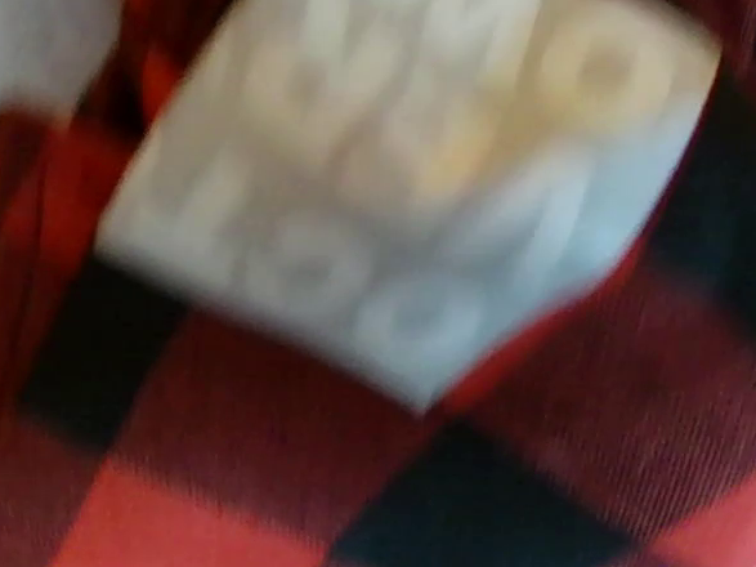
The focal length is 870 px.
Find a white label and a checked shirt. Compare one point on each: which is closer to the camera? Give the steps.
White label: at (407, 125), depth: about 9.5 cm
Checked shirt: at (303, 565), depth: about 12.3 cm
Depths: 9.5 < 12.3
Closer: white label
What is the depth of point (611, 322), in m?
0.10
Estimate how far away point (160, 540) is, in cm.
11.9
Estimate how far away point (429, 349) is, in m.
0.11
